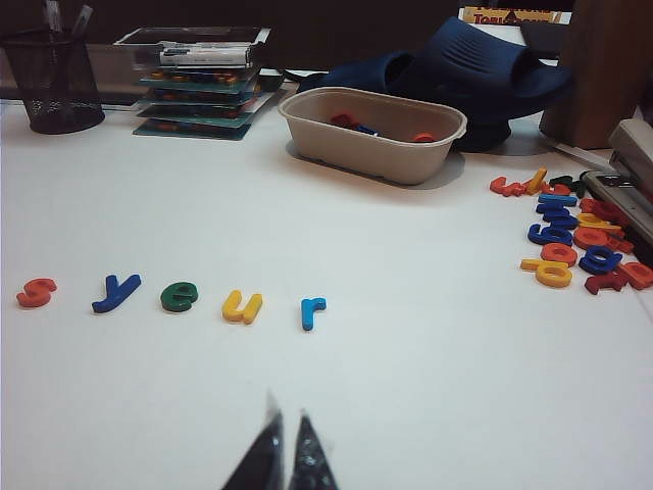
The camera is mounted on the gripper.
The estimated depth of the spot at pixel (228, 170) from the camera is 47.1 cm.
Of the spot at pixel (150, 265) and the spot at pixel (264, 109), the more distant from the viewpoint is the spot at pixel (264, 109).
Along the camera's viewing axis, the spot at pixel (223, 57) is 56.4 cm out.
The depth of the spot at pixel (70, 207) minus the depth of the spot at pixel (31, 358) comes out to 13.9 cm.
The straight-line distance between the spot at pixel (5, 110) and the spot at pixel (31, 358) is 48.5 cm.
From the viewpoint of this photo, the spot at pixel (5, 110) is 60.6 cm away.
